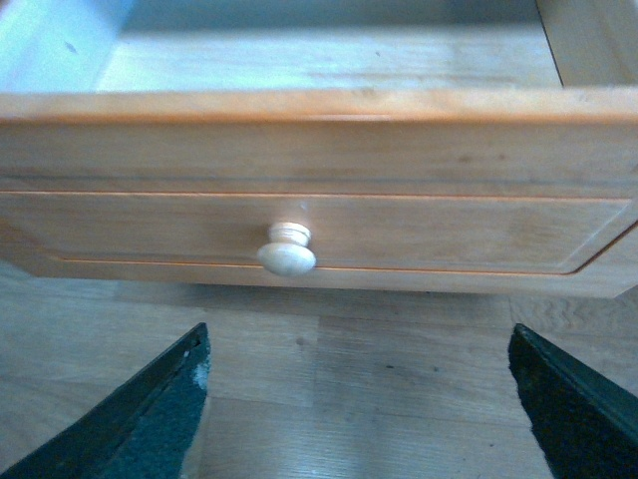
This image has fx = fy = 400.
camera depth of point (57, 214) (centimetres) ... 18.2
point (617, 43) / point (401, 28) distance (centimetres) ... 14.8
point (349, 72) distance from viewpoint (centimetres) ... 28.6
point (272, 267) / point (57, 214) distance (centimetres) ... 10.4
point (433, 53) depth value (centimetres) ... 28.6
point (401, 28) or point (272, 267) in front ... point (272, 267)
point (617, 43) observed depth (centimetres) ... 20.2
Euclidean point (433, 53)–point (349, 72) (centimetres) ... 6.2
